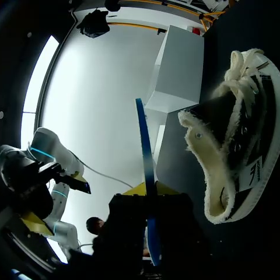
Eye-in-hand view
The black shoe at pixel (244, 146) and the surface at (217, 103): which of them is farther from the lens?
The surface at (217, 103).
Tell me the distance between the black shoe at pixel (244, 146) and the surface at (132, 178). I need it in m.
Straight line: 1.627 m.
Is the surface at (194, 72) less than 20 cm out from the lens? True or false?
false
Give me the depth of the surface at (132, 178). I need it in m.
Maybe 1.610 m.
